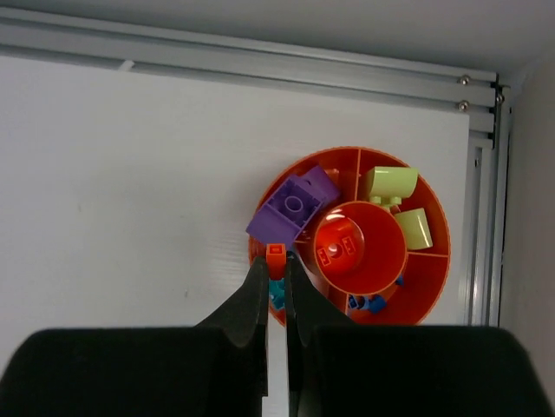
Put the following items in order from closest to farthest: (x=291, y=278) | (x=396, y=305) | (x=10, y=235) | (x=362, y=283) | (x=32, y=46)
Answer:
(x=291, y=278), (x=362, y=283), (x=396, y=305), (x=10, y=235), (x=32, y=46)

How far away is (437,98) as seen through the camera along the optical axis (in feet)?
1.23

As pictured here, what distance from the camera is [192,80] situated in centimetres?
34.6

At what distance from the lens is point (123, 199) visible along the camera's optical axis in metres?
0.33

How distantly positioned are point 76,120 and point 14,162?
7.2 centimetres

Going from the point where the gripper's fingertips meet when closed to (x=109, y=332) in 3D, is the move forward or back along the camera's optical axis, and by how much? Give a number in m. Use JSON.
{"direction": "back", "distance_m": 0.115}

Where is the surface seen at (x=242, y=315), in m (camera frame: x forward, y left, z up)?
(0.082, 0.010, -0.025)

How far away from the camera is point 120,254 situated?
0.33 meters

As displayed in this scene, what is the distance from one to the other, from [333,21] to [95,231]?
31.5 centimetres

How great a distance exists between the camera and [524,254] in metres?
0.35

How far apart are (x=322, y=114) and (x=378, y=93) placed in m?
0.07

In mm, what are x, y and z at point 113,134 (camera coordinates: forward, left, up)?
(338, 170, 78)

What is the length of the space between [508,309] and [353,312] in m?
0.19

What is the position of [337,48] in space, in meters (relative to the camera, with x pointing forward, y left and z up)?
(0.382, -0.061, 0.185)

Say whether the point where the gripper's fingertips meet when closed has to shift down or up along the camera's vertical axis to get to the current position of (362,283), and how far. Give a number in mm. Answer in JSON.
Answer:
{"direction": "down", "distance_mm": 30}

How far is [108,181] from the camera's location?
0.33 m

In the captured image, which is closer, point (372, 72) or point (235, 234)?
point (235, 234)

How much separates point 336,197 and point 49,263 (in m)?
0.28

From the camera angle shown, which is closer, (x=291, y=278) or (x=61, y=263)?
(x=291, y=278)

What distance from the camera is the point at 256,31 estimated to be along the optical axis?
368 millimetres

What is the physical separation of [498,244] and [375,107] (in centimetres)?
20.3

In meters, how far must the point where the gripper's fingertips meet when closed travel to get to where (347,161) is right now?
0.15

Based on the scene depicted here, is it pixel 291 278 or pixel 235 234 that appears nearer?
pixel 291 278

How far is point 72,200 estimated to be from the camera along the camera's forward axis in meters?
0.33

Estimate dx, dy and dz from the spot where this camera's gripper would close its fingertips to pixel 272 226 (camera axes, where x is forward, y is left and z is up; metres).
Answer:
(0.080, 0.005, 0.012)

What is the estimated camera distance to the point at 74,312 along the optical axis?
1.058 feet

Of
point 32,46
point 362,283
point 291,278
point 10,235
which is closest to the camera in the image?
point 291,278
